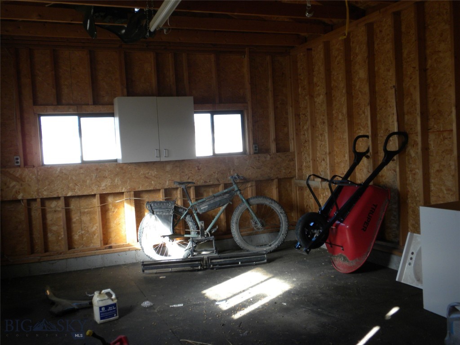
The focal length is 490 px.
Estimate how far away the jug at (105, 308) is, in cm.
397.3
